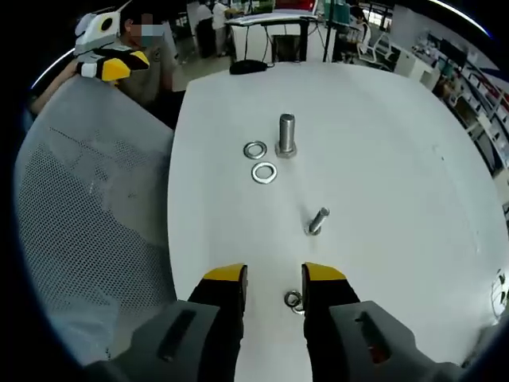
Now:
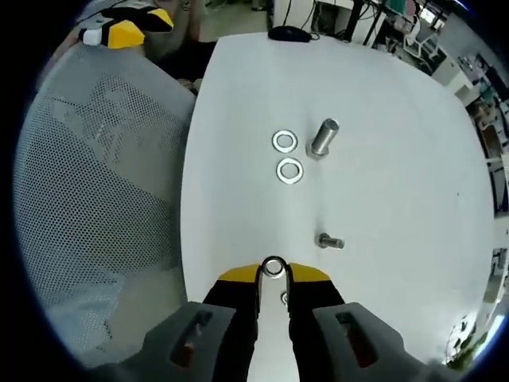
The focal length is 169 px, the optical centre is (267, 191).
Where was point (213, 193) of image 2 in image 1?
[196, 206]
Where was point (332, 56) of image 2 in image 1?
[288, 75]
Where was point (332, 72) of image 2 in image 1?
[289, 88]
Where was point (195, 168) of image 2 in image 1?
[178, 188]
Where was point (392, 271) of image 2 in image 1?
[401, 244]
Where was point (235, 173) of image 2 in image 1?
[214, 184]
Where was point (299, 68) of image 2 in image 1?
[259, 91]
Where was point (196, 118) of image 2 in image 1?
[175, 148]
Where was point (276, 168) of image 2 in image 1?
[251, 173]
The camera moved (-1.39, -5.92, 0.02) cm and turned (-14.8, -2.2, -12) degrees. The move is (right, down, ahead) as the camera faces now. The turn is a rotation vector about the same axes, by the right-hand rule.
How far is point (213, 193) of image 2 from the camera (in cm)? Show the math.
Same point in image 1: (196, 206)
Lens distortion: small
With the camera's turn undone = (196, 206) rotated by (14.8, 2.2, 12) degrees = (205, 148)
Parallax in y = 148 - 193 = -45 px
Pixels from centre = 148 - 191 = -43 px
Depth = (focal length · move down - pixels from centre · move ahead) / parallax = (169 · (-5.92) - (-43) · 0.02) / (-45) = (-1000.48 - (-0.86)) / (-45) = -999.62 / (-45) = 22.2 cm
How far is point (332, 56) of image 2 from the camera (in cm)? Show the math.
Same point in image 1: (288, 75)
Lens distortion: too large to triangulate
Depth ≈ 29.2 cm
